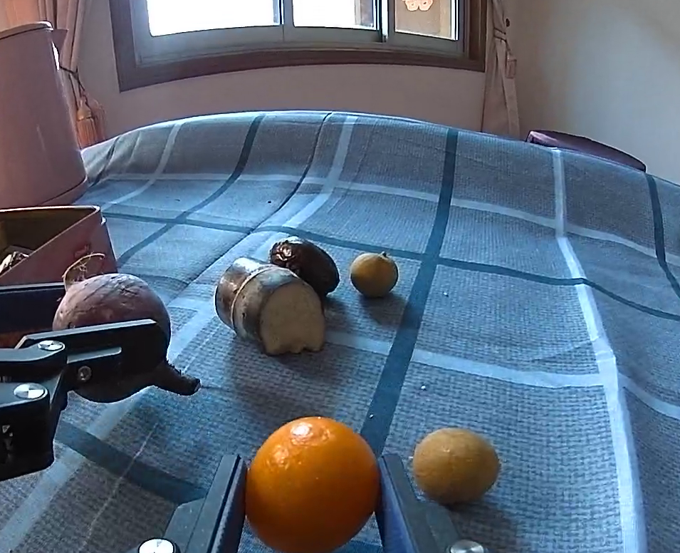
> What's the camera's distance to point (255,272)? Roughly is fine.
About 20 centimeters.
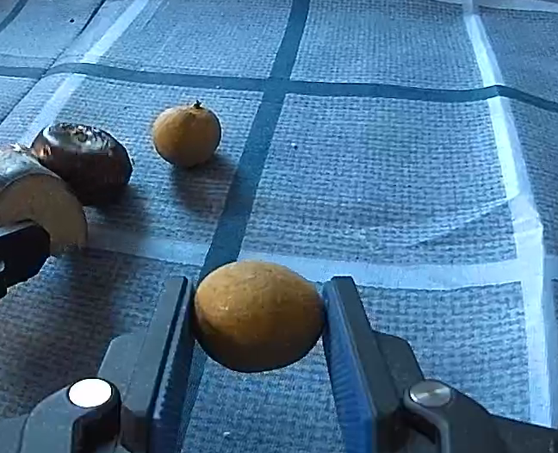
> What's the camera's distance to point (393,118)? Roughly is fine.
About 22 centimeters.
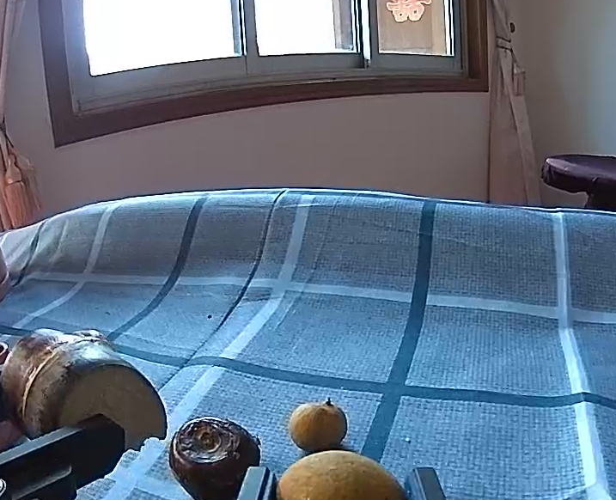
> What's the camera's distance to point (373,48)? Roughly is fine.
About 184 centimeters.
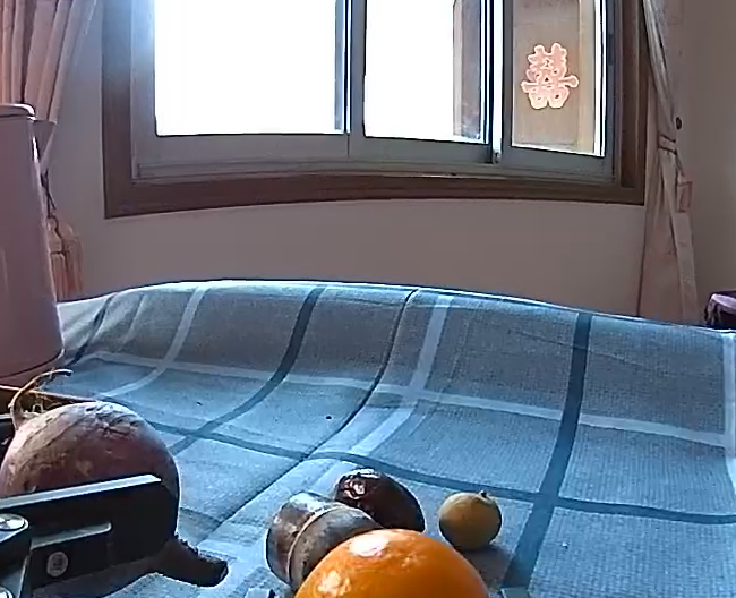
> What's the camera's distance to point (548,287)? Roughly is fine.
About 209 centimeters.
